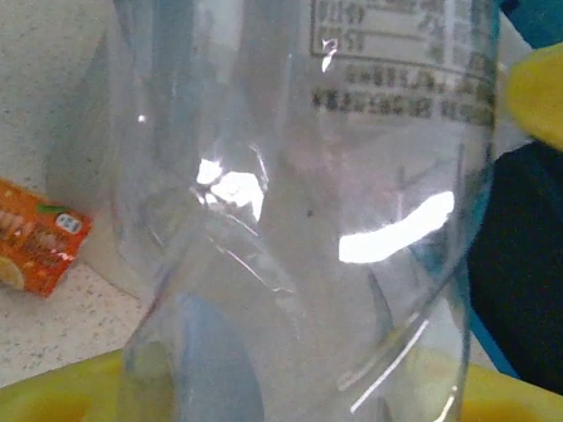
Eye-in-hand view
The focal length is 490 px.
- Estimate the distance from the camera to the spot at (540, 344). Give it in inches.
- ~27.3 inches
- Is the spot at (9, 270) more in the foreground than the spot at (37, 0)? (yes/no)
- yes
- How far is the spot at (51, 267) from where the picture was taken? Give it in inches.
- ~11.7 inches
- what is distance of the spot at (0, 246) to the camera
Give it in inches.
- ~11.3 inches
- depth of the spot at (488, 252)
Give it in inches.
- ~28.4 inches
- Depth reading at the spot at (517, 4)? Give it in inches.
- ~25.7 inches
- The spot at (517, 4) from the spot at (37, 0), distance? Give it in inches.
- ~23.6 inches
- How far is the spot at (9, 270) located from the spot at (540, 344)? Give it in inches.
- ~26.6 inches
